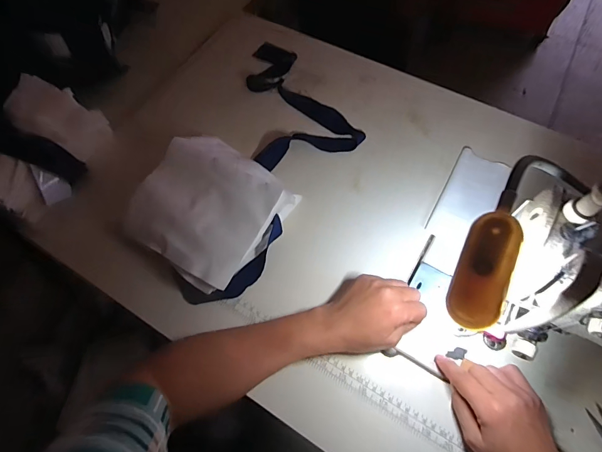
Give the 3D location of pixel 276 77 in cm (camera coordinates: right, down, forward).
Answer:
(-4.0, -24.8, 61.4)

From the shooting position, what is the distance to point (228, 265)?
1.434 feet

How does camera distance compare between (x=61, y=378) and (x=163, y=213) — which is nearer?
(x=163, y=213)

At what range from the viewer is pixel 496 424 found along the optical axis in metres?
0.34

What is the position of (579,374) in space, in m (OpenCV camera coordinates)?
(0.301, 0.160, 0.397)

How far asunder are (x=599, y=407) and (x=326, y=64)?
0.60 meters

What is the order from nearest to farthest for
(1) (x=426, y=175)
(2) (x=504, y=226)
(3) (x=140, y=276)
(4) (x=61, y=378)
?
(2) (x=504, y=226), (3) (x=140, y=276), (1) (x=426, y=175), (4) (x=61, y=378)

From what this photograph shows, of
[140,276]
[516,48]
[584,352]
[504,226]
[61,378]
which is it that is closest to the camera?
[504,226]

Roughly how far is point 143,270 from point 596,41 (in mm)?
2193

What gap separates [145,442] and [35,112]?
433mm

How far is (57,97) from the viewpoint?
1.632 ft

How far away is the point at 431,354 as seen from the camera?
0.43 meters

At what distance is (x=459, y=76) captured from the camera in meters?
1.72

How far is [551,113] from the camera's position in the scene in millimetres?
1575

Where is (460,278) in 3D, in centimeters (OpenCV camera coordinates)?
(10.3, 3.4, 23.8)

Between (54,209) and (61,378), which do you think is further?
(61,378)

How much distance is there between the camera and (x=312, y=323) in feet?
1.33

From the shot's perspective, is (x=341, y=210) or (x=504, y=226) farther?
(x=341, y=210)

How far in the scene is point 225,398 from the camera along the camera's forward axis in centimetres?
39.6

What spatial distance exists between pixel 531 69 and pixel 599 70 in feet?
1.01

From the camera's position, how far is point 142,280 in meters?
0.47

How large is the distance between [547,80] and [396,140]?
1492 mm

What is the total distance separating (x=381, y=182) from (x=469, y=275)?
29.7 centimetres
